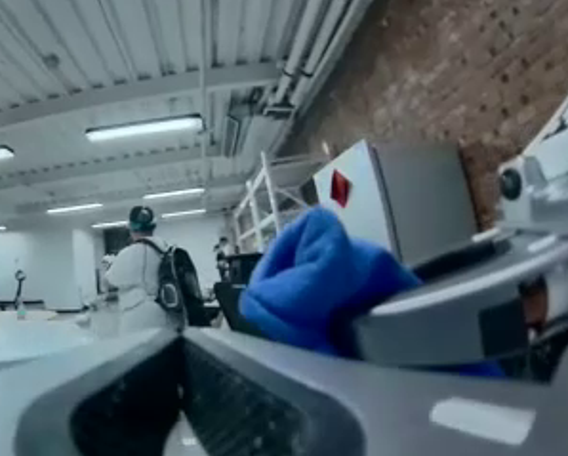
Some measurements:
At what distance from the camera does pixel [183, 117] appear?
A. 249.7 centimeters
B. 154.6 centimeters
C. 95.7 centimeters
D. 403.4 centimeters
A
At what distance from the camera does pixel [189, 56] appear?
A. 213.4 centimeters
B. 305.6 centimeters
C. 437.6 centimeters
A
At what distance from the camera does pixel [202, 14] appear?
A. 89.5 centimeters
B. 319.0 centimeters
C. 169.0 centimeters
C
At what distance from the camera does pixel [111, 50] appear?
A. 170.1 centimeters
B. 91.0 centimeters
A
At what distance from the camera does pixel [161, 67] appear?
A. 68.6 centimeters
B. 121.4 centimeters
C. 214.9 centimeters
C
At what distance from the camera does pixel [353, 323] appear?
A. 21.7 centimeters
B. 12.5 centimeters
B
